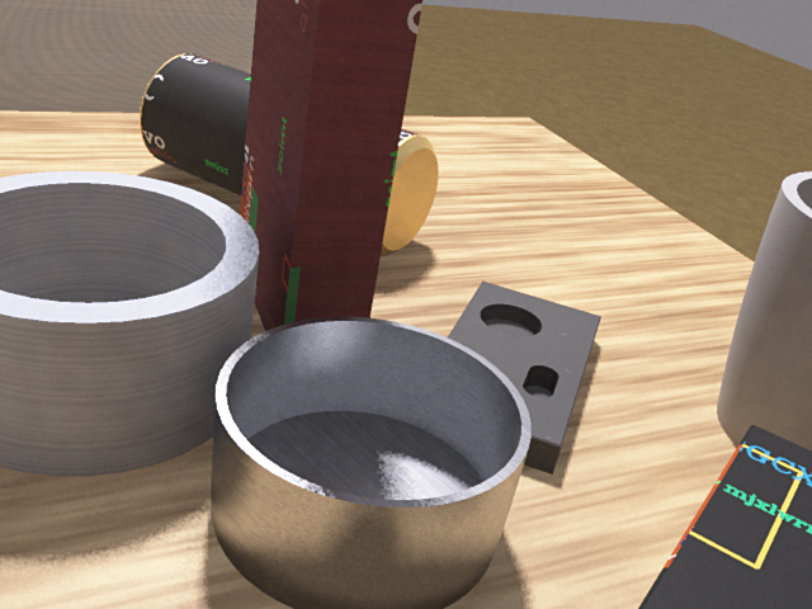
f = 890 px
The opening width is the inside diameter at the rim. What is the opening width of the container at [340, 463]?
About 7.5 cm
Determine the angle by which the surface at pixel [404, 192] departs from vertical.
About 0 degrees
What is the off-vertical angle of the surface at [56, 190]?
About 1 degree
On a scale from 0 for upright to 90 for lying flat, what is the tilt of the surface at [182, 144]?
About 8 degrees
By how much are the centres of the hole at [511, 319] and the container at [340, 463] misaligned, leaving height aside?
About 11.1 cm
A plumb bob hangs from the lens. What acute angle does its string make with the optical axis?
About 61 degrees
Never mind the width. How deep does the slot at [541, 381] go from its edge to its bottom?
About 0.9 cm
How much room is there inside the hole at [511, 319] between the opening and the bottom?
About 0.7 cm
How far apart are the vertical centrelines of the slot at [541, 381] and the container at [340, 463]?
About 8.3 cm
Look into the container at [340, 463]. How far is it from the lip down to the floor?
About 3.2 cm
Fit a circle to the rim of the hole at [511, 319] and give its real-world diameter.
About 2.3 cm
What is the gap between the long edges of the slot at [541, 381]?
About 1.0 cm
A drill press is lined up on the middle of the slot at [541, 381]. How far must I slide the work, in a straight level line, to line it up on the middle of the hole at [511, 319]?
About 3.9 cm
